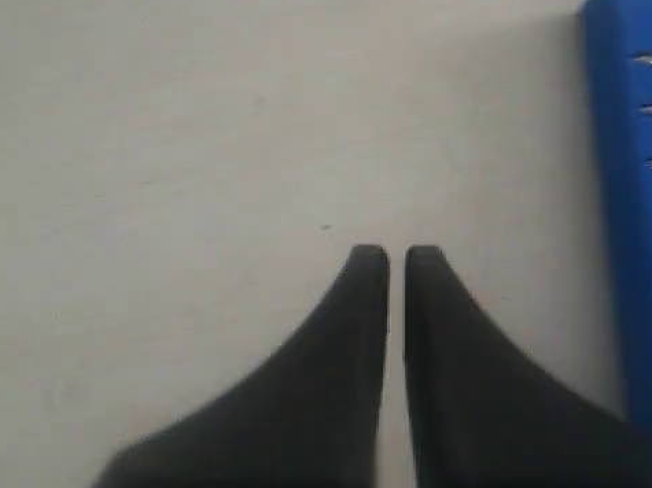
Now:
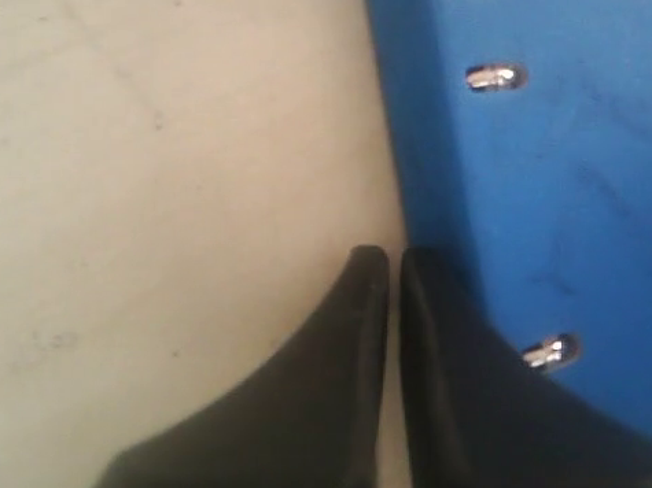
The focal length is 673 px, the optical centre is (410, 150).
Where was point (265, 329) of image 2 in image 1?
[500, 298]
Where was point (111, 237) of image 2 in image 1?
[431, 228]
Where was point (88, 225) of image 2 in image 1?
[421, 219]
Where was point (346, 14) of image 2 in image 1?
[569, 135]
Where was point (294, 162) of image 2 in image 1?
[528, 211]
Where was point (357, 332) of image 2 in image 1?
on the gripper
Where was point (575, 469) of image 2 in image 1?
on the gripper
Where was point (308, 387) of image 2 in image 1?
on the gripper
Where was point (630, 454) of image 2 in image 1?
on the gripper
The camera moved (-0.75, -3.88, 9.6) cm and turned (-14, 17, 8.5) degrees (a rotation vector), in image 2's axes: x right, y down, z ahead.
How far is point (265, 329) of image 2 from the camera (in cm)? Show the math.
Match in image 1: (500, 298)
Lens distortion: small
Without the rotation = (500, 298) rotated by (14, -17, -8.5) degrees = (307, 131)
Disparity in y = 131 - 329 = -198 px
Pixels from centre = 131 - 150 = -19 px
Depth = (focal length * move down - pixels from centre * move ahead) / disparity = (673 * (-3.88) - (-19) * 9.6) / (-198) = (-2611.24 - (-182.4)) / (-198) = -2428.84 / (-198) = 12.3 cm
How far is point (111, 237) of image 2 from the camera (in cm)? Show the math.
Match in image 1: (431, 228)
Lens distortion: small
Without the rotation = (431, 228) rotated by (14, -17, -8.5) degrees = (226, 73)
Disparity in y = 73 - 237 = -164 px
Pixels from centre = 73 - 150 = -77 px
Depth = (focal length * move down - pixels from centre * move ahead) / disparity = (673 * (-3.88) - (-77) * 9.6) / (-164) = (-2611.24 - (-739.2)) / (-164) = -1872.04 / (-164) = 11.4 cm
